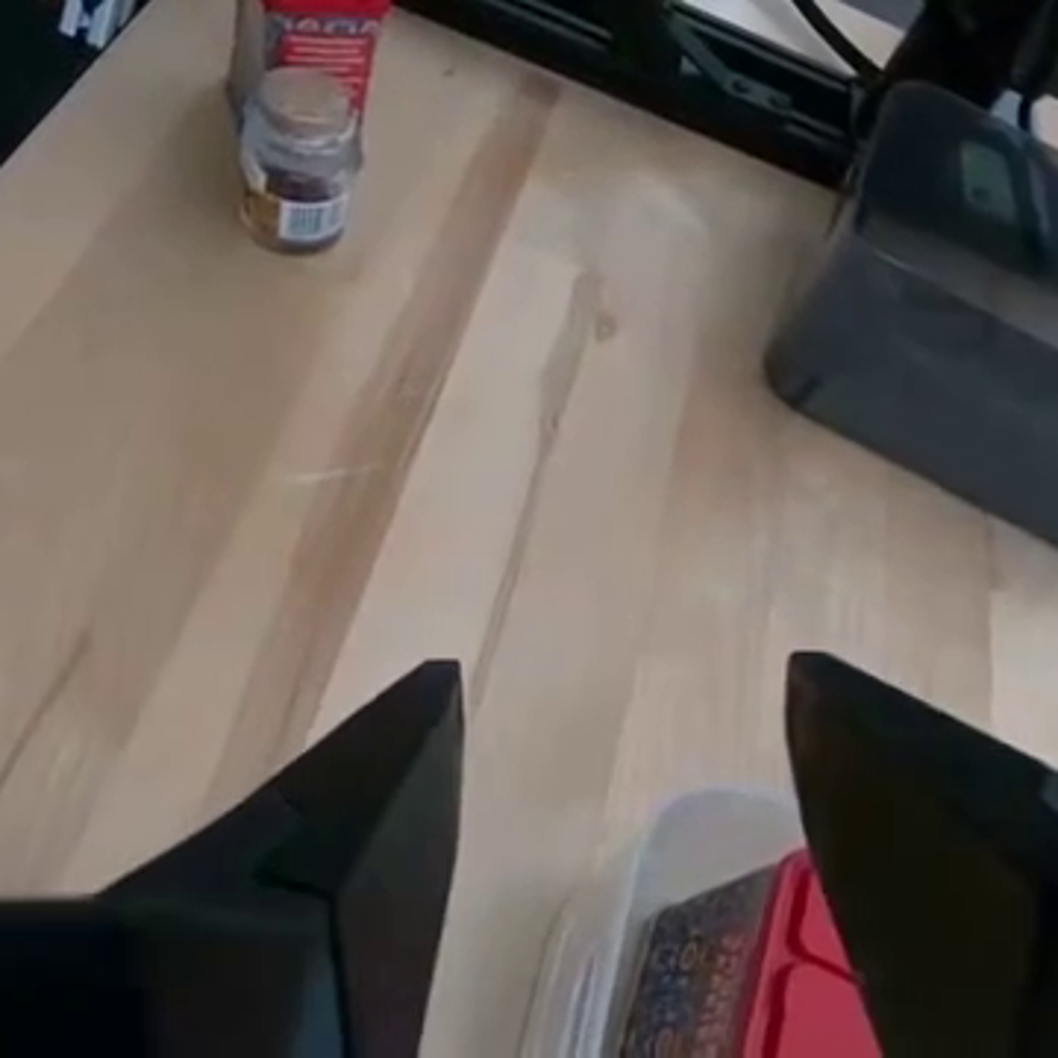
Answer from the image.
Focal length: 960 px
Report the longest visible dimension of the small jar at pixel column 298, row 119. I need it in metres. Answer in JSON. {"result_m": 0.064}
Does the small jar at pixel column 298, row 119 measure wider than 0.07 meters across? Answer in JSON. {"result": false}
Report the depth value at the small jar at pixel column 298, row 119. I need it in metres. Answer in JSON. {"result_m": 0.326}
